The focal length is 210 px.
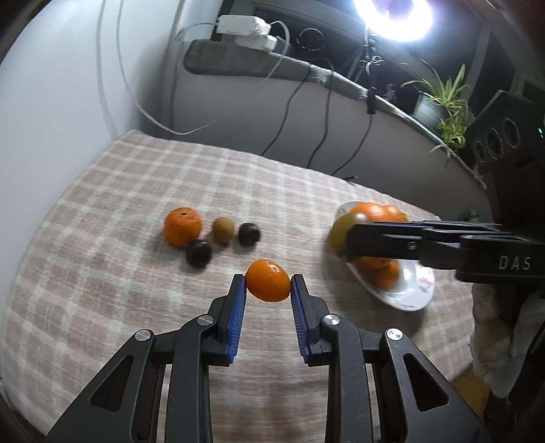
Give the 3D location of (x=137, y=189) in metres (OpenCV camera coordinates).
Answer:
(-0.164, -0.047, 0.223)

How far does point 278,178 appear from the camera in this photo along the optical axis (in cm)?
32.6

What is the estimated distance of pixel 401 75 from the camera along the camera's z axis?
812mm

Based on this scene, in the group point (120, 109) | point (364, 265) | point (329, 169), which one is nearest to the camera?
point (364, 265)

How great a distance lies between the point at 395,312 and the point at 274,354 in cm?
15.7

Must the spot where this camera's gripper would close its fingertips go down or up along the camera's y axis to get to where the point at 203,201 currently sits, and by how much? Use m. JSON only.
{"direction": "up", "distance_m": 0.064}

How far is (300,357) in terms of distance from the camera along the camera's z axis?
146 millimetres

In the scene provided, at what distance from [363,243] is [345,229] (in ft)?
0.052

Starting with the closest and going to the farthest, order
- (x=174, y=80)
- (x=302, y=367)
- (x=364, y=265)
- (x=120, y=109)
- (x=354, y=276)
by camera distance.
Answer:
(x=302, y=367) < (x=364, y=265) < (x=354, y=276) < (x=120, y=109) < (x=174, y=80)

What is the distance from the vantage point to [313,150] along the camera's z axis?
0.497 meters

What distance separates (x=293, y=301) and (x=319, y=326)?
31mm

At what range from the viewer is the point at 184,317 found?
0.144 meters

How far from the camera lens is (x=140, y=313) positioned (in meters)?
0.132

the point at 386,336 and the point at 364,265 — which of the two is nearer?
the point at 386,336

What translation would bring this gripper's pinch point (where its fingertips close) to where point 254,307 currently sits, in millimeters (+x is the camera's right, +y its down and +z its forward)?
(-12, 34, 39)

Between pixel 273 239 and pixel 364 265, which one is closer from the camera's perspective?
pixel 364 265

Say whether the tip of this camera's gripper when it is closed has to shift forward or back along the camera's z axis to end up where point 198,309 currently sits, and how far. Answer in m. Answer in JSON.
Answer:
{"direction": "forward", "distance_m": 0.022}

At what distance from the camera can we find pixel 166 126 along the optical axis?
1.460ft

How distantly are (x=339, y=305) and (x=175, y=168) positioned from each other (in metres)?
0.273

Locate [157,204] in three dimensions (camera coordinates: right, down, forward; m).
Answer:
(-0.128, -0.025, 0.216)

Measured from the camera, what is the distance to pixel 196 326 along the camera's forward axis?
0.073 meters

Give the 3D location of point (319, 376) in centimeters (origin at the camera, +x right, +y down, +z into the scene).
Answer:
(4.2, 12.2, 13.6)

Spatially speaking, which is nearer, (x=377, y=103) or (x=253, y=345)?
(x=253, y=345)

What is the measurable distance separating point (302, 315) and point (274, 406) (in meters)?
0.099

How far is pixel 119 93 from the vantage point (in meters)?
0.231

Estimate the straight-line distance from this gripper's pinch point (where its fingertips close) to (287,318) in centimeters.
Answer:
6.2

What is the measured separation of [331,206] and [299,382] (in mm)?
253
